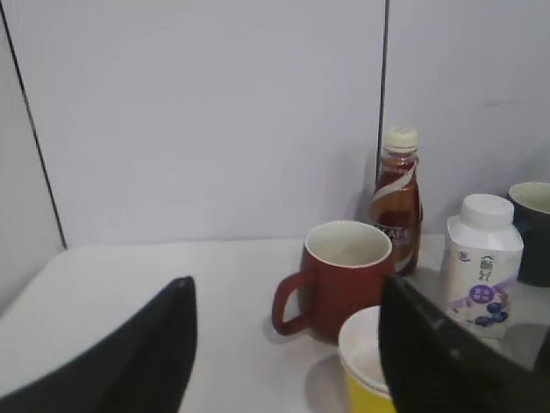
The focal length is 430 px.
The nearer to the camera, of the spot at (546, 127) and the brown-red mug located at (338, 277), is the brown-red mug located at (338, 277).
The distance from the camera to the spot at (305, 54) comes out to 46.1 centimeters.
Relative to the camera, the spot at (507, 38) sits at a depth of 46.1 centimeters.
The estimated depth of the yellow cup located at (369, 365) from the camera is 28.0 centimeters.
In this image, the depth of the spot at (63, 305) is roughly 44.0 centimeters.
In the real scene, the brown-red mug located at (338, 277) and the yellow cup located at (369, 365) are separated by 8.7 centimeters, point to point.
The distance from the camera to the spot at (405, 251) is 45.5 centimeters.
